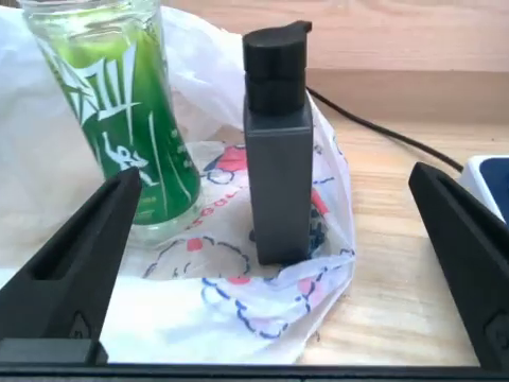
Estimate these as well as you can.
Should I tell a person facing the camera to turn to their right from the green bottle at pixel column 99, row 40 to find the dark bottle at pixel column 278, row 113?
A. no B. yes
A
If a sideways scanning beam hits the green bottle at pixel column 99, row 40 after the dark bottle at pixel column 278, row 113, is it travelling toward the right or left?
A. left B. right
A
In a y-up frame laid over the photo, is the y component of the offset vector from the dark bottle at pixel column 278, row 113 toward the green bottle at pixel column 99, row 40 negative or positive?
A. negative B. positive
B
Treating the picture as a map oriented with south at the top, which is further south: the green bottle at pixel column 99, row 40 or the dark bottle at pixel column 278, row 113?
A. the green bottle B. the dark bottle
A
